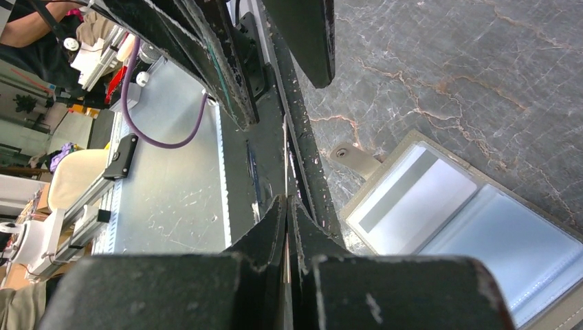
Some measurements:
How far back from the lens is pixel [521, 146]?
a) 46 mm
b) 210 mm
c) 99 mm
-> b
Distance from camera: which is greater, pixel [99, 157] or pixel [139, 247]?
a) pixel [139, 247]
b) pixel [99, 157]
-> b
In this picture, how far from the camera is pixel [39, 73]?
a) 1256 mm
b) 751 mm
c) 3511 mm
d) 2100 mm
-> a
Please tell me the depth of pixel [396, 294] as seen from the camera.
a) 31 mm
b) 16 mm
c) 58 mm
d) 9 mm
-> a
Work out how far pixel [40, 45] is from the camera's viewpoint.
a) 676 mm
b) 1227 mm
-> b
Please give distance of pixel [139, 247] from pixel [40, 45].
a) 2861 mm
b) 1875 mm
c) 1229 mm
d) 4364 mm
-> c
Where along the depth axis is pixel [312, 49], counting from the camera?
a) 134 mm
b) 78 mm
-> a
